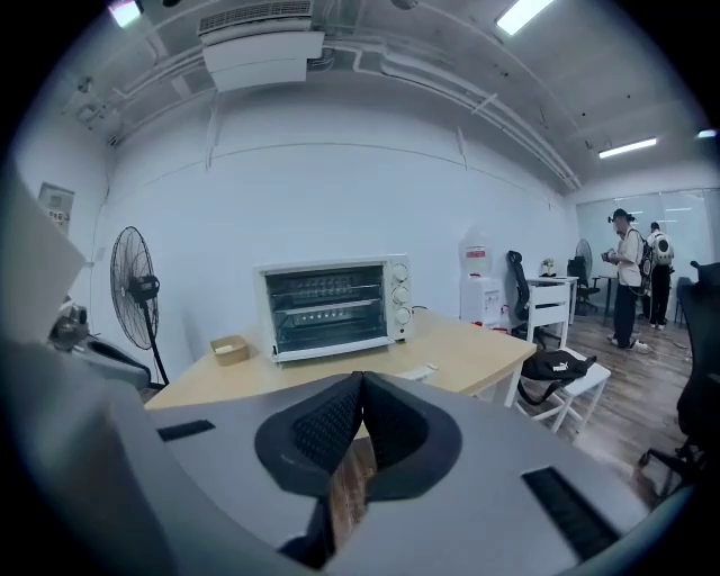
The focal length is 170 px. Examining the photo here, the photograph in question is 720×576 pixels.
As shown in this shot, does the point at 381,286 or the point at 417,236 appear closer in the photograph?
the point at 381,286

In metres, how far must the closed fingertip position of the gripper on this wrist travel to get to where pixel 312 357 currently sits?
0.363

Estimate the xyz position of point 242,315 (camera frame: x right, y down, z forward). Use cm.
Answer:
(-95.2, 21.7, 118.2)

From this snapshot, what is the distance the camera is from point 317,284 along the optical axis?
443 mm

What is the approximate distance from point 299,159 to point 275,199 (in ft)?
1.391

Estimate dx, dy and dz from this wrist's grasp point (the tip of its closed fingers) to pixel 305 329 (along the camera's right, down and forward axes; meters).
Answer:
(-0.151, 0.061, 0.347)

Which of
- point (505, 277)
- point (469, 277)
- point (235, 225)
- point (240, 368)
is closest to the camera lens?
point (240, 368)

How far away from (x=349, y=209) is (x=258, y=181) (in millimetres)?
801

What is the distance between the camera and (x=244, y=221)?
3.713 ft

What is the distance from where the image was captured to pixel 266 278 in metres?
0.394

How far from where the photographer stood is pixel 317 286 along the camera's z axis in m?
0.445

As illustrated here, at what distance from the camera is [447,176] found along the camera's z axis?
5.011 ft

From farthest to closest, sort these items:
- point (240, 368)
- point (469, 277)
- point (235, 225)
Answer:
point (469, 277), point (235, 225), point (240, 368)

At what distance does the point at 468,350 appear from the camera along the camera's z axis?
0.415 m

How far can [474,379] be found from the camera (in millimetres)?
292

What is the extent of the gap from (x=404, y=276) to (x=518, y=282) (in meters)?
2.258

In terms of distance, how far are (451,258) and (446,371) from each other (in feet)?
4.958

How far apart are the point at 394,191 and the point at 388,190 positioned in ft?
0.178

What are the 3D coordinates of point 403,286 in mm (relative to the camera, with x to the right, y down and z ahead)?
(117, -6, 477)

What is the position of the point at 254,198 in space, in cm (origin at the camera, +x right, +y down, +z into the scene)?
(-85.8, -71.9, 113.5)

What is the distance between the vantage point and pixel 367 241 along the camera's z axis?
1.371 meters

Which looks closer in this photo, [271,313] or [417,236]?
[271,313]

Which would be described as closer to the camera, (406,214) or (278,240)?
(278,240)

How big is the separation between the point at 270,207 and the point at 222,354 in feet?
3.878

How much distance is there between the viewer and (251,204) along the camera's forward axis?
1133 millimetres

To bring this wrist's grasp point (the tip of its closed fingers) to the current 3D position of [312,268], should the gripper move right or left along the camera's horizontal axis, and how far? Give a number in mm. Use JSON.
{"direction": "left", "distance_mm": 118}

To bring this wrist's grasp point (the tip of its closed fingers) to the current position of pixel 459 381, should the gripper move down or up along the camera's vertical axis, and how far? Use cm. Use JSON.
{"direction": "down", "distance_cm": 14.0}
